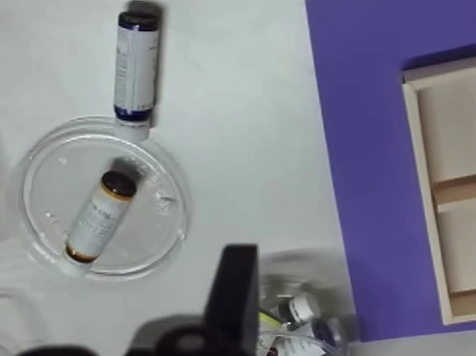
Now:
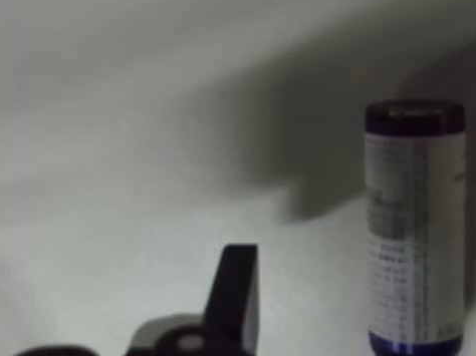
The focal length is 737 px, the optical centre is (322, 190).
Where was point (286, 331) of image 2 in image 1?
[80, 99]
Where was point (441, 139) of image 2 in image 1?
[143, 33]
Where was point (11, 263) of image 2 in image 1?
out of view
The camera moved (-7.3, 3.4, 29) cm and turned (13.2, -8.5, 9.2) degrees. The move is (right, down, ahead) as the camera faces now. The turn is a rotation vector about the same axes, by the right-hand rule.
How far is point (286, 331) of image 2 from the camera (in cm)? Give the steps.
Match in image 1: (80, 99)
Lens distortion: small
Without the rotation = (80, 99) rotated by (-13.2, 8.5, -9.2) degrees = (198, 299)
Parallax in x = 198 - 286 = -88 px
Pixels from centre = 198 - 322 = -124 px
Depth = (focal length × move right - pixels from centre × move ahead) / parallax = (737 × (-7.3) - (-124) × 29) / (-88) = (-5380.1 - (-3596)) / (-88) = -1784.1 / (-88) = 20.3 cm
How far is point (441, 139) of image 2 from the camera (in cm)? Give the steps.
Match in image 1: (143, 33)
Lens distortion: small
Without the rotation = (143, 33) rotated by (-13.2, 8.5, -9.2) degrees = (249, 227)
Parallax in x = 249 - 441 = -192 px
Pixels from centre = 249 - 322 = -73 px
Depth = (focal length × move right - pixels from centre × move ahead) / parallax = (737 × (-7.3) - (-73) × 29) / (-192) = (-5380.1 - (-2117)) / (-192) = -3263.1 / (-192) = 17.0 cm
